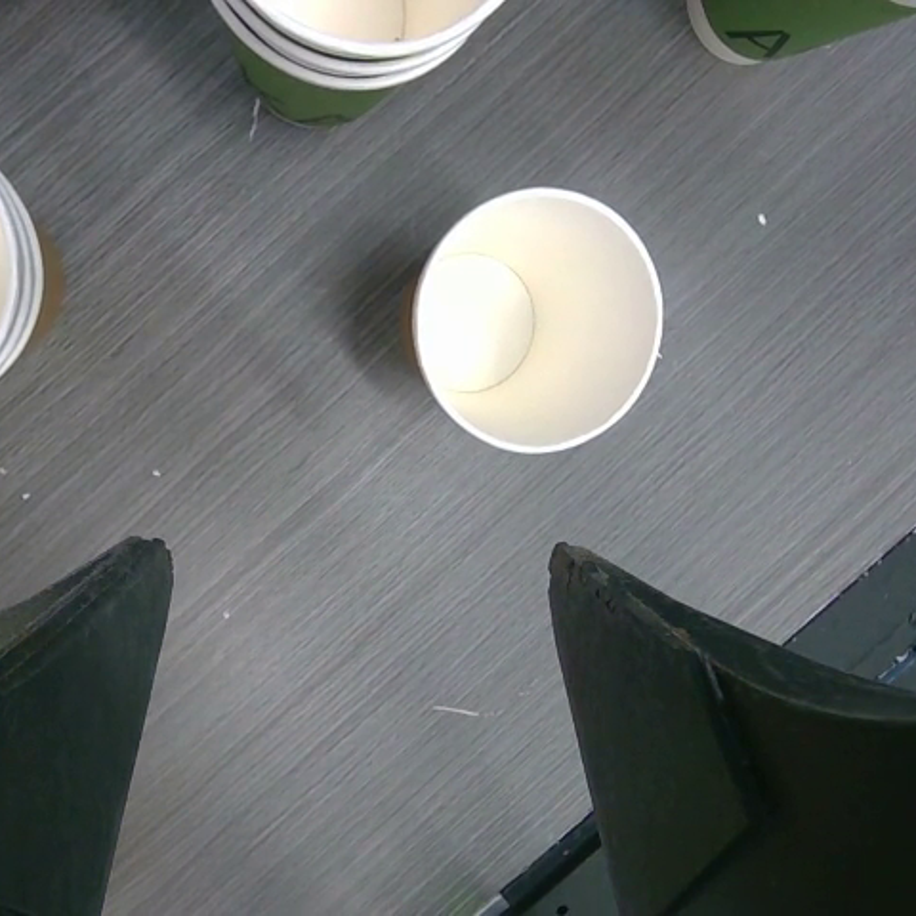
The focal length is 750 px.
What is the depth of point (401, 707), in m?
0.369
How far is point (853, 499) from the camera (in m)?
0.391
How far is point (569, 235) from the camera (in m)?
0.268
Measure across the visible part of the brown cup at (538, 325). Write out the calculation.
Real span ≈ 8.7 cm
Endpoints: (538, 187), (538, 453)
Apparent span = 453 − 187 = 266 px
